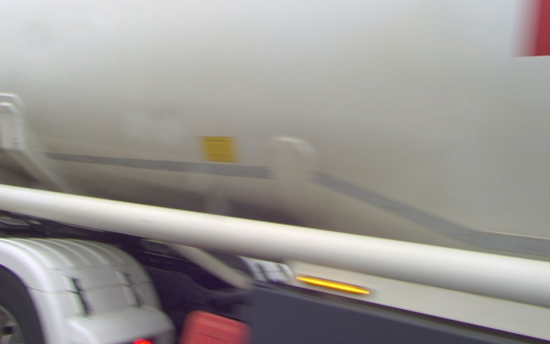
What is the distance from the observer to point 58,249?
3886 millimetres

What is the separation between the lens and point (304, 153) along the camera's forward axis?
1.86 metres

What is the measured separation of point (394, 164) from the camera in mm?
1556

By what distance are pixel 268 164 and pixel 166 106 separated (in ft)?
1.87

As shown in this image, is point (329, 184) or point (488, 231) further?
point (329, 184)

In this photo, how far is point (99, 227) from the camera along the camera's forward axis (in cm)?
216

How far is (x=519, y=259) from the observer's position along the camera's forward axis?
151 cm

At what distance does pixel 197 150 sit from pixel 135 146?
36 centimetres

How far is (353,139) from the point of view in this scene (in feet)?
5.41

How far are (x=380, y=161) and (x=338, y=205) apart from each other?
32 centimetres

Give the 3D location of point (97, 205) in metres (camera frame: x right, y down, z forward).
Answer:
(-1.00, 0.18, 2.66)

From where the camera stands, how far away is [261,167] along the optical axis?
72.6 inches

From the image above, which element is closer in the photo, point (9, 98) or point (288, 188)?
point (288, 188)

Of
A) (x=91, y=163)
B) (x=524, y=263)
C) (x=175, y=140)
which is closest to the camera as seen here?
(x=524, y=263)

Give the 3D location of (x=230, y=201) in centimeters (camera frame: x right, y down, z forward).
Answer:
(-21, 13, 221)

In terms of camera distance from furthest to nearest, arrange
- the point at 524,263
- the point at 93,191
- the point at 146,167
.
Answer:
the point at 93,191, the point at 146,167, the point at 524,263

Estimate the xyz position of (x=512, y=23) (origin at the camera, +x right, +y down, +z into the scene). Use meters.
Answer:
(0.60, -0.36, 1.30)

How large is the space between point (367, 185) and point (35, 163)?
2258mm

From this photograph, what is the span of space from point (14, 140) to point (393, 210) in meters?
2.26

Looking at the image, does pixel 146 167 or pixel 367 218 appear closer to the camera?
pixel 367 218

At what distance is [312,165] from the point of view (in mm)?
1735

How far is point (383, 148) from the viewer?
1.59 m

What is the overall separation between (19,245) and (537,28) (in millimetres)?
3599
